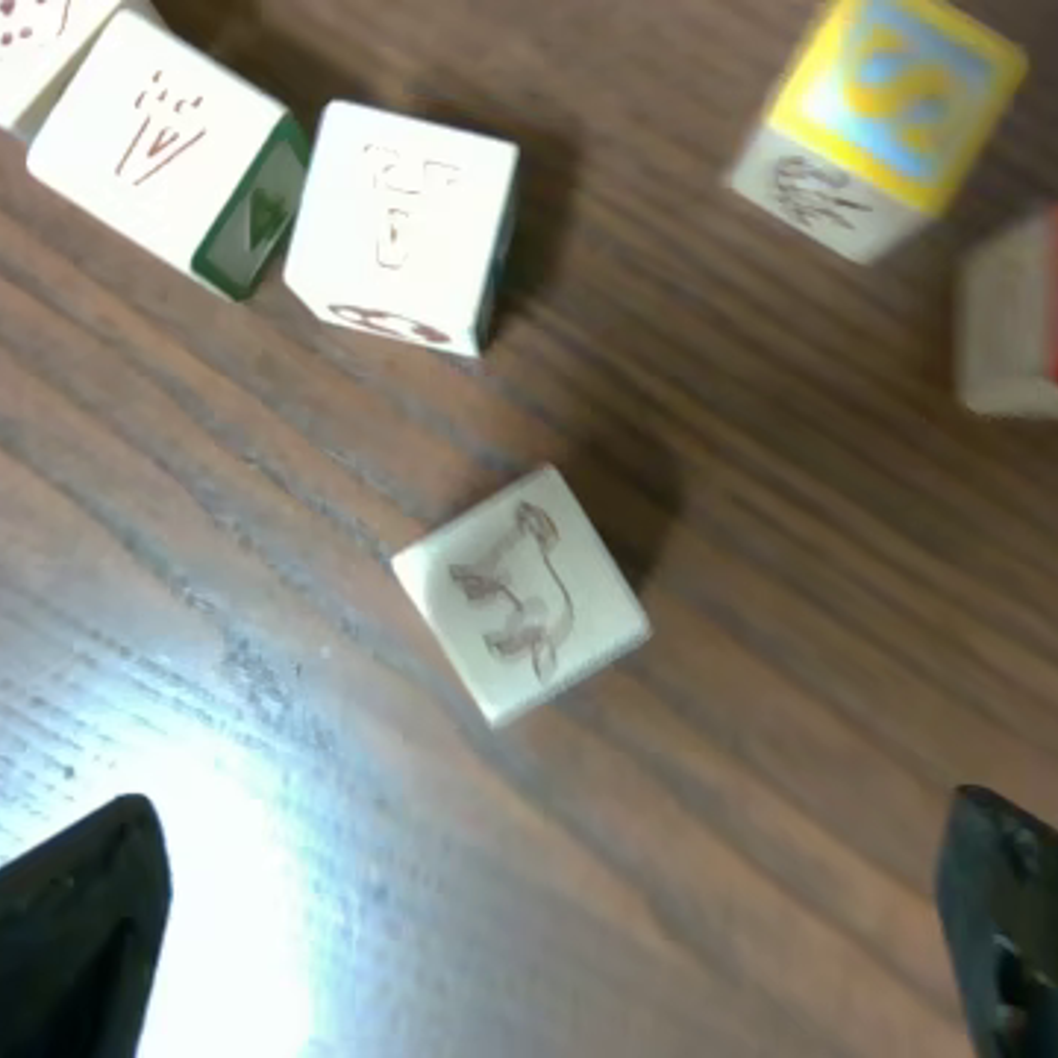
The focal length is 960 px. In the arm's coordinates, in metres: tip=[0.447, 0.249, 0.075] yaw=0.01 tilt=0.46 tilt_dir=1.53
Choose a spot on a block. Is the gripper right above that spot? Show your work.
Block: at (515, 583)
Where the gripper would land: (523, 728)
Offset right in the picture ≈ -0.002 m
Offset up in the picture ≈ 0.027 m
Picture right, in the arm's axes = (cos(yaw), sin(yaw)) = (cos(0.01), sin(0.01)) = (1.000, 0.010)
Picture up, in the arm's axes = (-sin(yaw), cos(yaw)) = (-0.010, 1.000)
Move = offset right × picture right + offset up × picture up = -0.002 × (1.000, 0.010) + 0.027 × (-0.010, 1.000) = (-0.002, 0.027) m
Goal = tip + move = (0.447, 0.249) + (-0.002, 0.027) = (0.445, 0.276) m
Distance to move = √((-0.002)² + 0.027²) = 0.027 m
Lined up (within 0.02 m)? 0.027 ≥ 0.02, so no
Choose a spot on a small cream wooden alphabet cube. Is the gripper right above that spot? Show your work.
Small cream wooden alphabet cube: at (168, 148)
Where the gripper would land: (523, 728)
Offset right in the picture ≈ -0.055 m
Offset up in the picture ≈ 0.093 m
Picture right, in the arm's axes = (cos(yaw), sin(yaw)) = (cos(0.01), sin(0.01)) = (1.000, 0.010)
Picture up, in the arm's axes = (-sin(yaw), cos(yaw)) = (-0.010, 1.000)
Move = offset right × picture right + offset up × picture up = -0.055 × (1.000, 0.010) + 0.093 × (-0.010, 1.000) = (-0.056, 0.092) m
Goal = tip + move = (0.447, 0.249) + (-0.056, 0.092) = (0.391, 0.341) m
Distance to move = √((-0.056)² + 0.092²) = 0.108 m
Lined up (within 0.02 m)? 0.108 ≥ 0.02, so no
